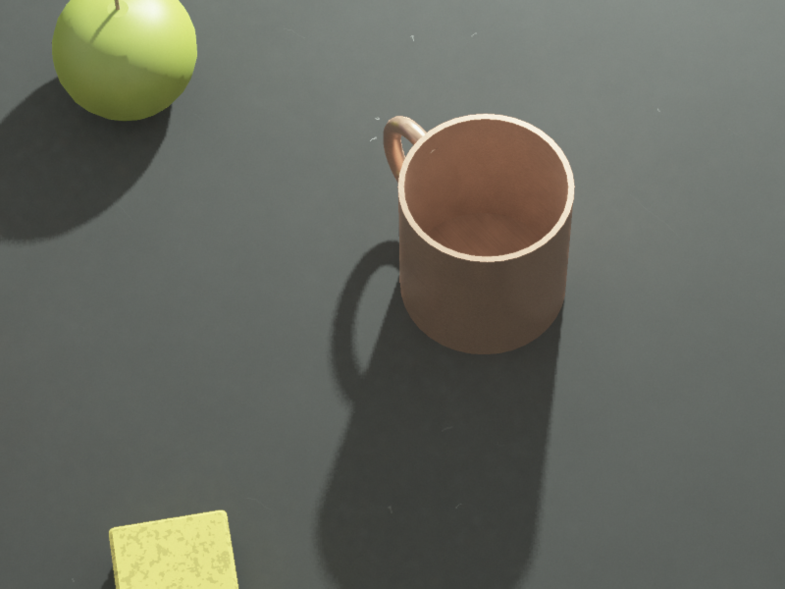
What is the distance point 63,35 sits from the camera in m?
1.44

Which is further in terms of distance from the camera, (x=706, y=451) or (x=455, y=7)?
(x=455, y=7)

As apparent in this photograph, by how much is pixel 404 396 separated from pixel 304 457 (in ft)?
0.21

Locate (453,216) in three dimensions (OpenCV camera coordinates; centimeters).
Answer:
(3.4, -4.3, 144.6)

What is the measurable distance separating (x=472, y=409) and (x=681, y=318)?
127 mm

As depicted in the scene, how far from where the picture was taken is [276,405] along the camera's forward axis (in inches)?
54.85

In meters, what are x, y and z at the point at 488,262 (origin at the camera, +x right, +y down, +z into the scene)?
(0.048, -0.016, 1.326)

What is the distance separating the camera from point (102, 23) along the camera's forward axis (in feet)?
4.70

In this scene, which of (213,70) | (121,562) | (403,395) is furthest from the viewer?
(213,70)

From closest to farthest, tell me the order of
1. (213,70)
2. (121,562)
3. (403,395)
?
(121,562) < (403,395) < (213,70)

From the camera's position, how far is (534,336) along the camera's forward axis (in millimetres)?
1408

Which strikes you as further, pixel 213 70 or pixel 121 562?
pixel 213 70

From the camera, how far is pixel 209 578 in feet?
4.28

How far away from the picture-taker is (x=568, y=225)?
53.16 inches

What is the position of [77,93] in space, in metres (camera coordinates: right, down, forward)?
(-0.175, -0.111, 1.450)

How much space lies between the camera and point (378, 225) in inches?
57.09

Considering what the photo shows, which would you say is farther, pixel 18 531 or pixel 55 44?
pixel 55 44

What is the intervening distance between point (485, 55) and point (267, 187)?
153mm

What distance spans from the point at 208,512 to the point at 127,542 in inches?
1.72

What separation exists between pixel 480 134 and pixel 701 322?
0.524 ft

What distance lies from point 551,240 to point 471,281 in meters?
0.05

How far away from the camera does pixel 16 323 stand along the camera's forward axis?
4.662 ft

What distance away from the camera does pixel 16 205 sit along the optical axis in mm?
1460
